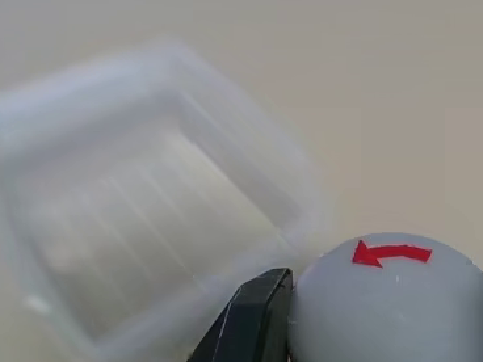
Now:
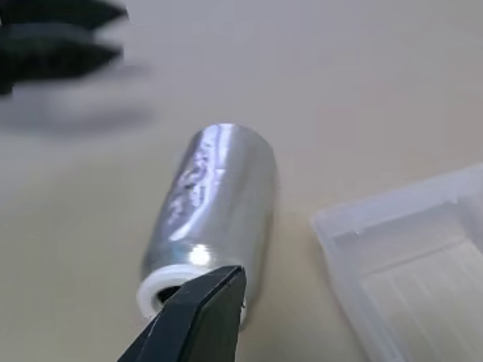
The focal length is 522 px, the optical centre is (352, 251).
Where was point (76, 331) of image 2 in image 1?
out of view
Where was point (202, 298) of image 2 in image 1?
on the gripper
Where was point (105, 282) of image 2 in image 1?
out of view
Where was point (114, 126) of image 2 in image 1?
out of view
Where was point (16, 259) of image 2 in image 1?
out of view
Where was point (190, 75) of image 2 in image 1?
out of view
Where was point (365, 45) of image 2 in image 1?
out of view
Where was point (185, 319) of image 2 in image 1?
on the gripper
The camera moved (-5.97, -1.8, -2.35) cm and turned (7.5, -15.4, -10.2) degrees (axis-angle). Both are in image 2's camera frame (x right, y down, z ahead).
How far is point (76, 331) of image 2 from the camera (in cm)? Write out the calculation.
Same point in image 1: out of view, so can't triangulate
Depth ≈ 26.3 cm
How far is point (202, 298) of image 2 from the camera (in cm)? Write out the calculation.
Same point in image 1: it moves with the camera, so can't triangulate
Depth ≈ 10.1 cm
